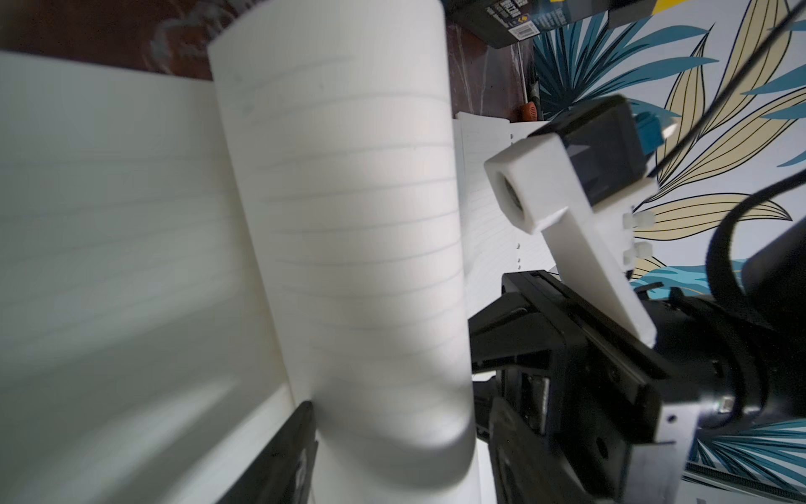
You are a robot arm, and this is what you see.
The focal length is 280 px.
1. Would the notebook at pixel (236,233) survive a crop that discards everything to the left of the gripper?
no
2. Making a collage where they overlap and the real depth order is kept, which of the page at pixel (334,98) or the notebook at pixel (236,233) goes in front?
the page
3. Seen from the wrist camera, if the arm fetches the notebook at pixel (236,233) and brings it back to the gripper's starting point, is the trip back a move to the left?
no
